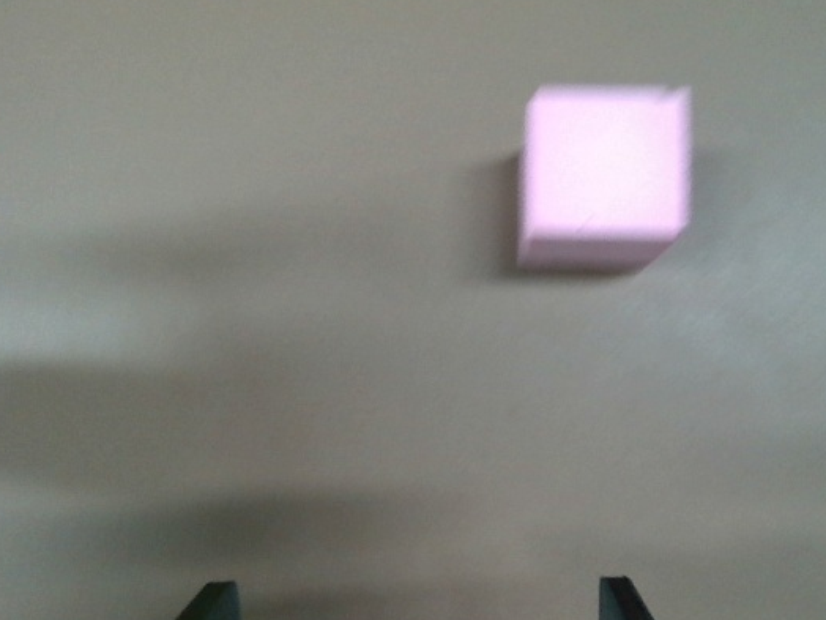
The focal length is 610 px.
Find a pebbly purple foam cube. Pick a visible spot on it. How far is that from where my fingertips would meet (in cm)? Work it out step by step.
Where the fingertips would meet: pixel (422, 586), depth ≈ 16.4 cm
Pebbly purple foam cube: pixel (607, 147), depth ≈ 25.1 cm
Forward = object depth - fingertip depth = 25.1 - 16.4 = 8.7 cm
Right of the fingertips ≈ 7.1 cm
Down from the fingertips ≈ -14.9 cm
Straight-line distance = sqrt(forward^2 + right^2 + down^2) = sqrt(8.7^2 + 7.1^2 + (-14.9)^2) = 18.7 cm
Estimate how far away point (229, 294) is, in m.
0.32
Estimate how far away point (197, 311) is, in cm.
32.0
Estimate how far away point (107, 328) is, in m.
0.32
